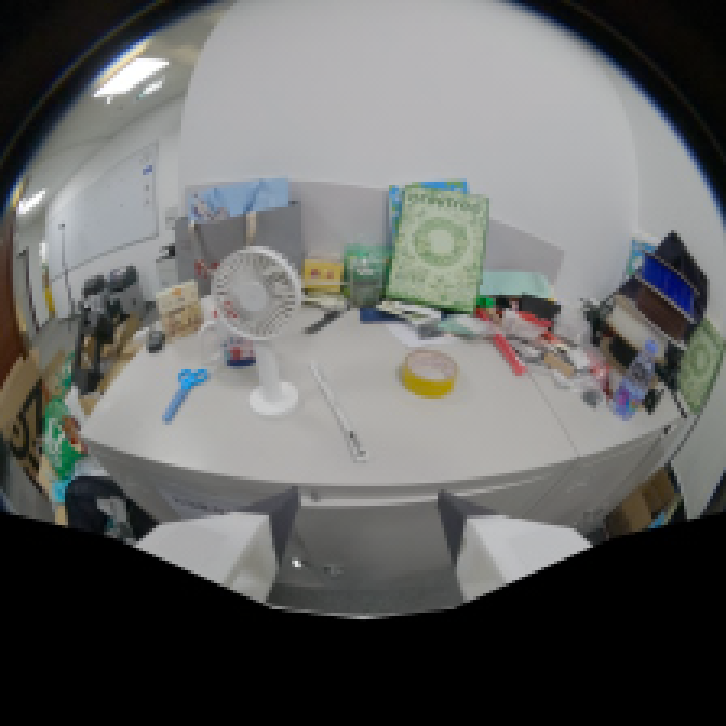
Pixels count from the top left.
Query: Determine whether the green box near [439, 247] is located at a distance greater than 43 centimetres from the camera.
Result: Yes
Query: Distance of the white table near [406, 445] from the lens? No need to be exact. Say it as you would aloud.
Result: Thirty-four centimetres
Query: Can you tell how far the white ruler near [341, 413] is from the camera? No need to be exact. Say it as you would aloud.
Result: Thirty-seven centimetres
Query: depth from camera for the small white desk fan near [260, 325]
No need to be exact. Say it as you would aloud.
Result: Thirty-one centimetres
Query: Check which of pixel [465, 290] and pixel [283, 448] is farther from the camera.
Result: Pixel [465, 290]
